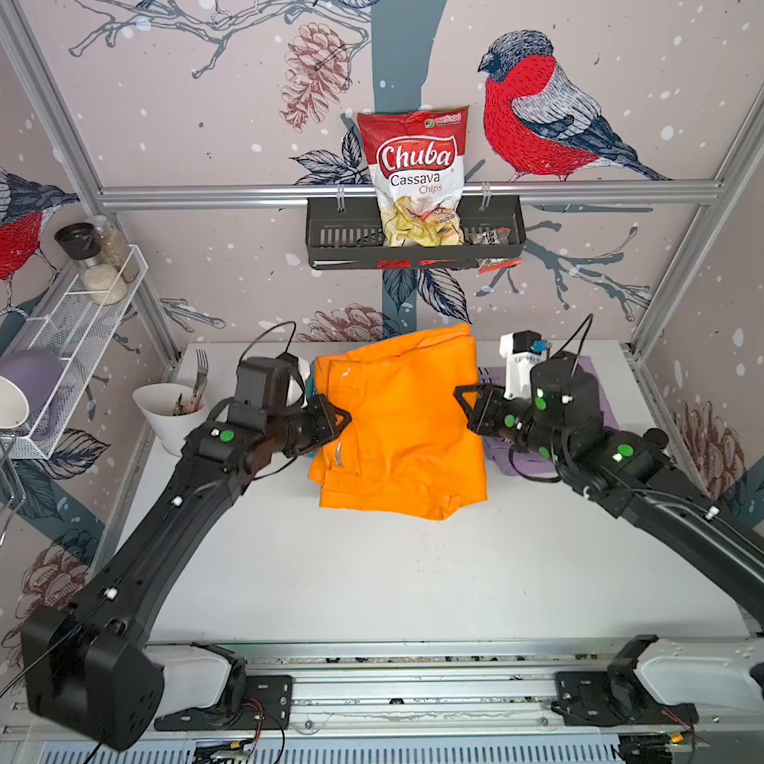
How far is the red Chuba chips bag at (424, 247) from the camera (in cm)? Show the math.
Edges: (388, 248), (461, 246)
True size ≈ 13.4 cm
Size in pixels = sqrt((461 - 388)^2 + (248 - 246)^2) = 73 px
Focal length ≈ 490 px
Distance = focal length * true size / size in pixels = 490 * 13.4 / 73 = 89.9 cm
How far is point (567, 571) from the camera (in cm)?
85.4
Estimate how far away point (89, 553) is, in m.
0.943
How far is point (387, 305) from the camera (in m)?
1.207
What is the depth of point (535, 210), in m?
1.026
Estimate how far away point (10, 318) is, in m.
0.770
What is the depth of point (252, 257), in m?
1.100
